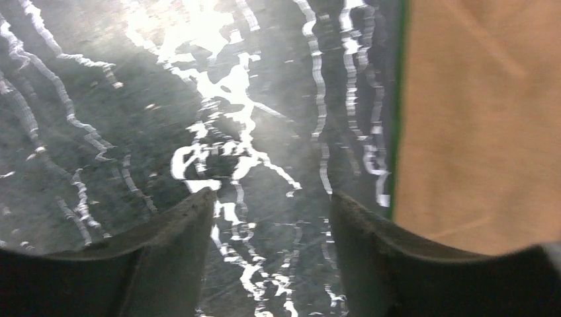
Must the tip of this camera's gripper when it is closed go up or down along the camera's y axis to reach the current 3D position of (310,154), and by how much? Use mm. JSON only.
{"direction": "up", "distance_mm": 23}

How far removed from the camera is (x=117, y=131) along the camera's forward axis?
0.489 feet

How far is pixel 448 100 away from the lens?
156 mm

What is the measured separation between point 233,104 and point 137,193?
0.075 meters

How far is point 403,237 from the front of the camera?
0.277ft

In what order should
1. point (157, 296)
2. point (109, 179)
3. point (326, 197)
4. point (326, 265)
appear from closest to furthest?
point (157, 296) → point (109, 179) → point (326, 197) → point (326, 265)

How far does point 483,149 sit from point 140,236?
0.163 m

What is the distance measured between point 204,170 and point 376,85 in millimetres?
141

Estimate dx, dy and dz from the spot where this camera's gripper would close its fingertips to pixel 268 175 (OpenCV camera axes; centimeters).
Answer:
(-0.3, -0.8, 4.7)

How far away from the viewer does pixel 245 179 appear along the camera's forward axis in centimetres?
19.0

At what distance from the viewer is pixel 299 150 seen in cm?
20.2

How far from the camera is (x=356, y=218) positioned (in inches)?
4.01

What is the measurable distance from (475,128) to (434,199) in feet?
0.165

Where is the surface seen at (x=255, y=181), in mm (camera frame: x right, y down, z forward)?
(-14, 13, 193)

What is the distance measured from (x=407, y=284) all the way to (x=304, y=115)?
14.5cm

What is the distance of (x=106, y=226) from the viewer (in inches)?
6.30

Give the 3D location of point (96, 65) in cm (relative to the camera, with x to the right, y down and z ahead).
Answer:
(-8.7, -4.7, 13.7)

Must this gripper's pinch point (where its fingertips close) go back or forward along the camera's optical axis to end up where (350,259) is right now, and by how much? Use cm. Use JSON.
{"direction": "back", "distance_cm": 4.2}

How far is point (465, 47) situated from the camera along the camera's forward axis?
0.143 metres

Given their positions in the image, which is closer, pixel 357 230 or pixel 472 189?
pixel 357 230

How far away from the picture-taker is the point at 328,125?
20.6cm

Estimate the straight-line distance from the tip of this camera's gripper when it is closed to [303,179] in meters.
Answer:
0.065

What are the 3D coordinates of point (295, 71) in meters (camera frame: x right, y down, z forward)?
(0.013, -0.058, 0.183)

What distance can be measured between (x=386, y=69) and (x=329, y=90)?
0.172ft

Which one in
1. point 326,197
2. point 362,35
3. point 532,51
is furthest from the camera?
point 326,197

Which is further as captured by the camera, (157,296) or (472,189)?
(472,189)

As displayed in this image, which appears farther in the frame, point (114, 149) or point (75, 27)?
point (114, 149)
